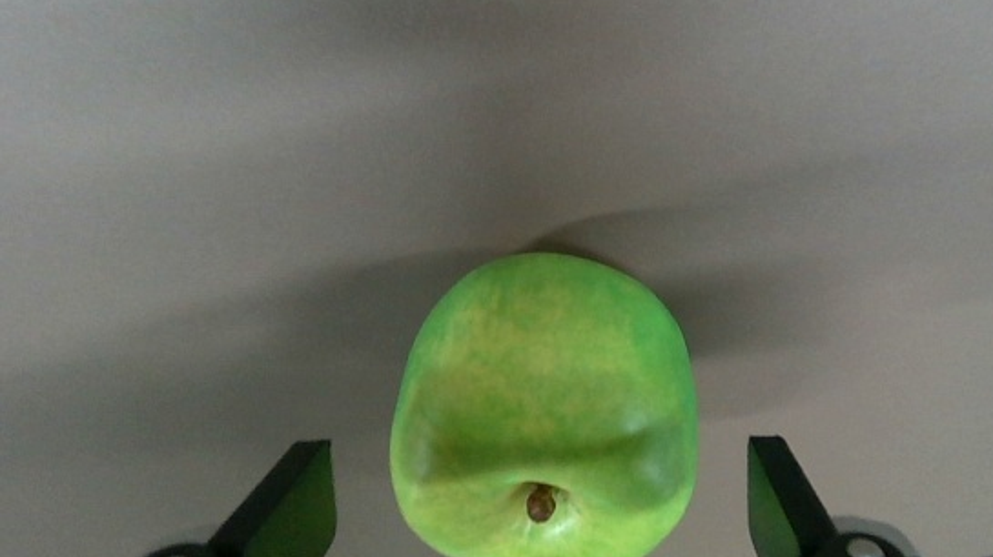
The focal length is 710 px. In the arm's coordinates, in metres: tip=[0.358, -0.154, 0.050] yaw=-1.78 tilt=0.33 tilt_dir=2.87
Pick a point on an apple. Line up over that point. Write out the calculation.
Apple: pixel (543, 437)
Going straight down, the gripper lands at: (540, 452)
Error right in the picture ≈ 0.002 m
Error up in the picture ≈ 0.006 m
Picture right, in the arm's axes = (cos(yaw), sin(yaw)) = (cos(-1.78), sin(-1.78)) = (-0.208, -0.978)
Picture up, in the arm's axes = (-sin(yaw), cos(yaw)) = (0.978, -0.208)
Move = error right · picture right + error up · picture up = 0.002 · (-0.208, -0.978) + 0.006 · (0.978, -0.208) = (0.005, -0.003) m
Target = tip + move = (0.358, -0.154) + (0.005, -0.003) = (0.363, -0.157) m
Length of the move = √(0.005² + (-0.003)²) = 0.006 m
Lined up before moving (within 0.02 m)? 0.006 < 0.02, so yes
